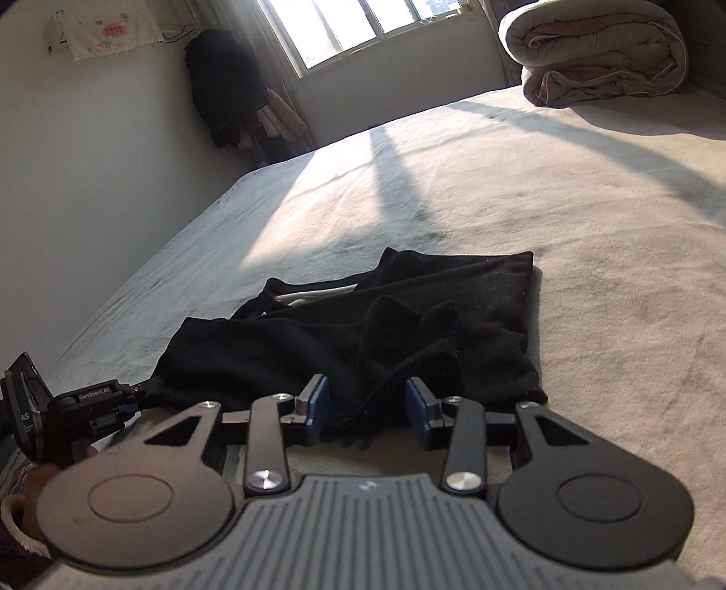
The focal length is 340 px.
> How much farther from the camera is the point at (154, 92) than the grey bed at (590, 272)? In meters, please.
1.470 m.
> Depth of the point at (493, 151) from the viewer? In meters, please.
0.488 m.
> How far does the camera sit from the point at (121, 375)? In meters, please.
0.424 m.
